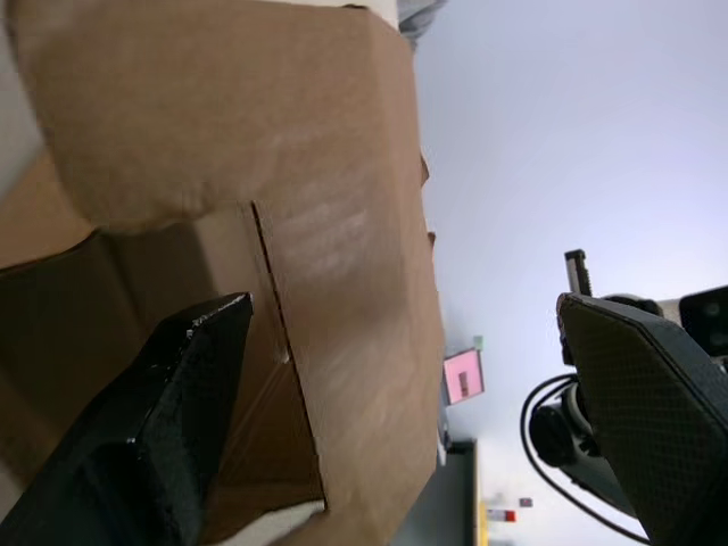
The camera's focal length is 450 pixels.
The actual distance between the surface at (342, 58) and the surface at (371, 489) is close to 0.092 meters.
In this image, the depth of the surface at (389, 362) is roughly 0.104 meters.
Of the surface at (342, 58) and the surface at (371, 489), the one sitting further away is the surface at (371, 489).
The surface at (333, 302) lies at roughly 0.090 meters from the camera.
